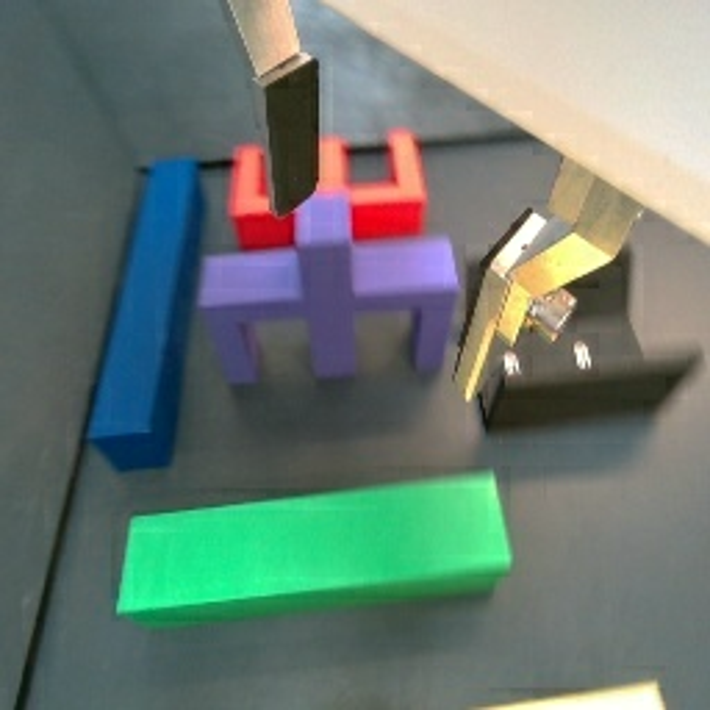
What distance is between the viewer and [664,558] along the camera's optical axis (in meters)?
0.250

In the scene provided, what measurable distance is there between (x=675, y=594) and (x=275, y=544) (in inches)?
8.79

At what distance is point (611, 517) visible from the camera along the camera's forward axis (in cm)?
26.1

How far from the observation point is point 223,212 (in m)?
0.393

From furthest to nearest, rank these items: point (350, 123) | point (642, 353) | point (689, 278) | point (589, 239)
point (350, 123)
point (689, 278)
point (642, 353)
point (589, 239)

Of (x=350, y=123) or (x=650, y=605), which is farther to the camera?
(x=350, y=123)

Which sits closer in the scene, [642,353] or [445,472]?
[445,472]

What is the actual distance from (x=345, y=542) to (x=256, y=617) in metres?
0.066

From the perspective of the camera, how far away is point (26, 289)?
29.4 centimetres

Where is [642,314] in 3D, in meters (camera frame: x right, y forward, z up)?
(0.223, 0.325, 0.025)

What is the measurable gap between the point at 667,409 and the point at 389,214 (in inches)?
8.82

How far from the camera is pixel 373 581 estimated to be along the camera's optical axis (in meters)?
0.216

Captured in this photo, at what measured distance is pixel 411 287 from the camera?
258 mm

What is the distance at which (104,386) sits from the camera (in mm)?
271

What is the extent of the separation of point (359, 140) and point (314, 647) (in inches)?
12.99

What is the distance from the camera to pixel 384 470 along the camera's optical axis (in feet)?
0.920

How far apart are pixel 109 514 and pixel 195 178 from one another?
0.698ft

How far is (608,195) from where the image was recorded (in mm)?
87

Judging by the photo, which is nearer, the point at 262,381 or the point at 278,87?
the point at 278,87

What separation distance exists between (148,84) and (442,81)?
0.900 ft

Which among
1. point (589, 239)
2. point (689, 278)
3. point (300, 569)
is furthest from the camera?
point (689, 278)

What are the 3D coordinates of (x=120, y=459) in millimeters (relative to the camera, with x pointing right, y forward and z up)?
(-144, 276, -48)

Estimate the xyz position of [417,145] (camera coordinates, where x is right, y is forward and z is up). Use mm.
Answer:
(69, 423, 156)
